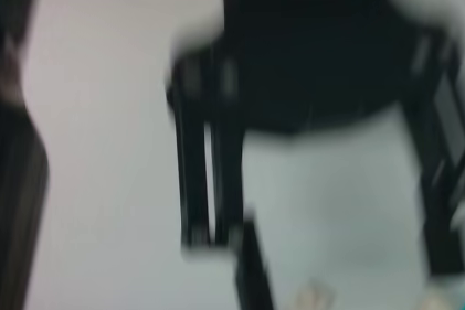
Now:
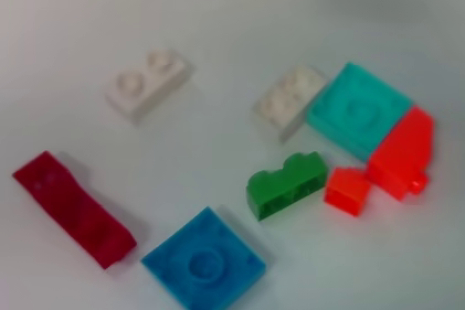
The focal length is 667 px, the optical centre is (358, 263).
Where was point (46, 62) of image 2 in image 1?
[206, 303]
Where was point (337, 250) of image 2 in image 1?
out of view
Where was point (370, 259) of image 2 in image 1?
out of view
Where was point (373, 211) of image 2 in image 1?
out of view
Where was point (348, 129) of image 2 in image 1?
out of view
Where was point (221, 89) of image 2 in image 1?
out of view
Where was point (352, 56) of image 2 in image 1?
out of view
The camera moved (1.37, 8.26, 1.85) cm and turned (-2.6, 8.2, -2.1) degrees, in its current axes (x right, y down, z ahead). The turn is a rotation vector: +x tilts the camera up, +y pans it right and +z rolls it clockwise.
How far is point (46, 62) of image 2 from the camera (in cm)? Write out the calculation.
In image 1: (206, 303)
Lens distortion: too large to triangulate
Estimated depth ≈ 27.2 cm
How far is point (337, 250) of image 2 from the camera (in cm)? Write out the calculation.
In image 1: out of view, so can't triangulate
Estimated depth ≈ 26.1 cm
